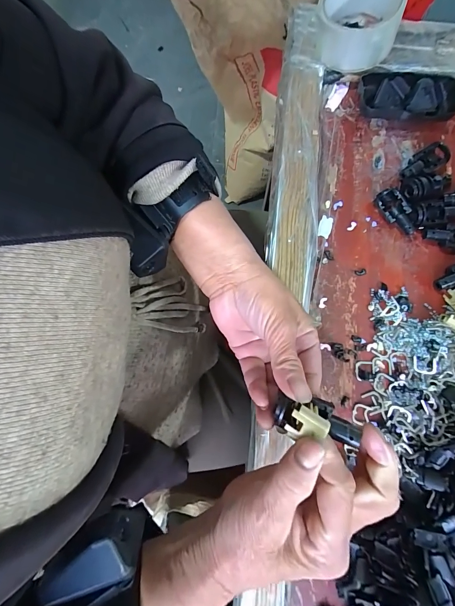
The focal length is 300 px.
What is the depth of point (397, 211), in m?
0.31
